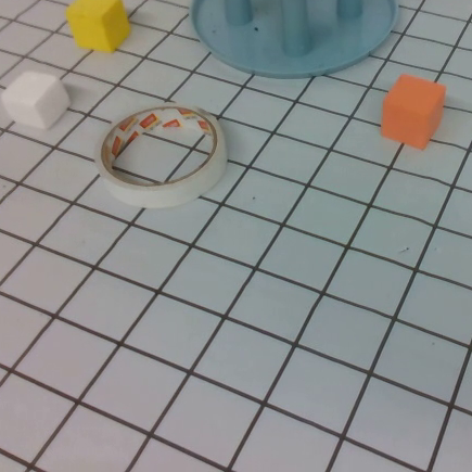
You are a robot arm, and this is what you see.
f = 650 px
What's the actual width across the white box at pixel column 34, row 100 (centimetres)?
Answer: 4.6
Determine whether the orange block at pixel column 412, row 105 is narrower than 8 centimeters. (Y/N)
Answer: Y
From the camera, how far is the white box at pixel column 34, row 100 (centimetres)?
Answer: 49.2
